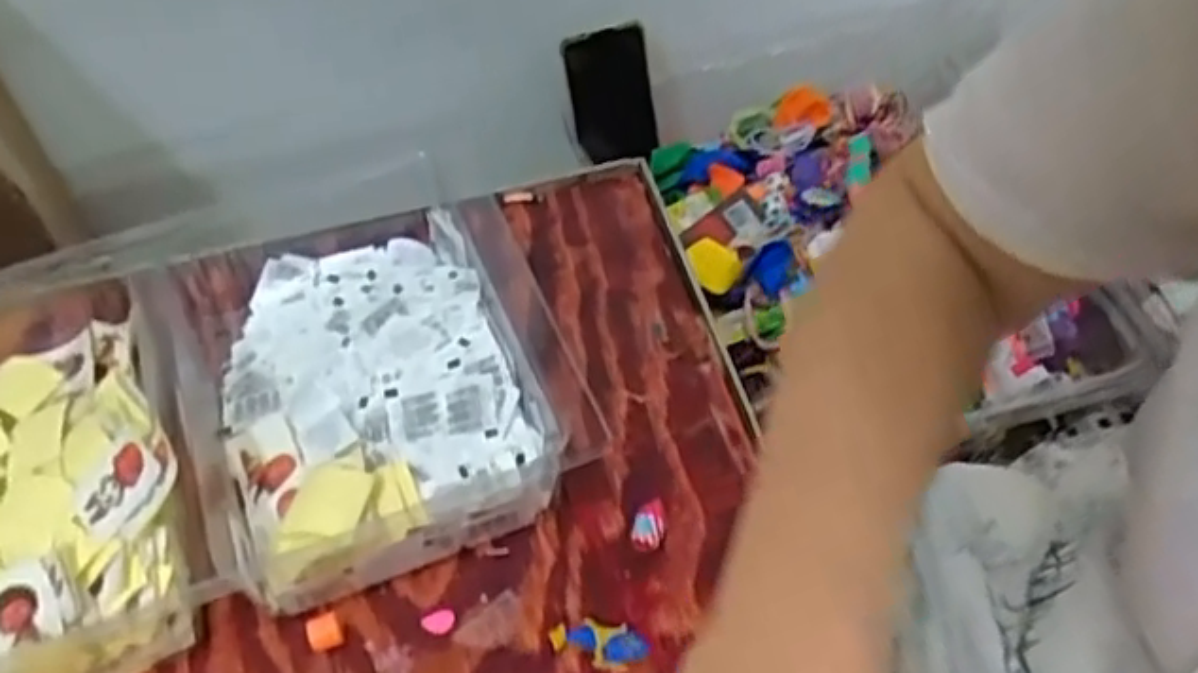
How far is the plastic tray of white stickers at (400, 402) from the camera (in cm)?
49.6
